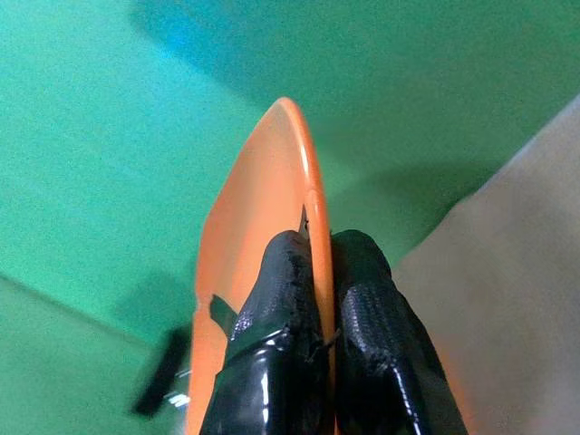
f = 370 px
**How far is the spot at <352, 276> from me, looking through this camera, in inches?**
approx. 2.7 inches

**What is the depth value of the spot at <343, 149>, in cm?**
approx. 30.5 centimeters

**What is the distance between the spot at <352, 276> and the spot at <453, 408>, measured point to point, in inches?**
approx. 1.0 inches

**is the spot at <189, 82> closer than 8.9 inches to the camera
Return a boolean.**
false

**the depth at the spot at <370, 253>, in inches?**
approx. 3.0 inches

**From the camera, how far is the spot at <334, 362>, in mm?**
approx. 64 millimeters

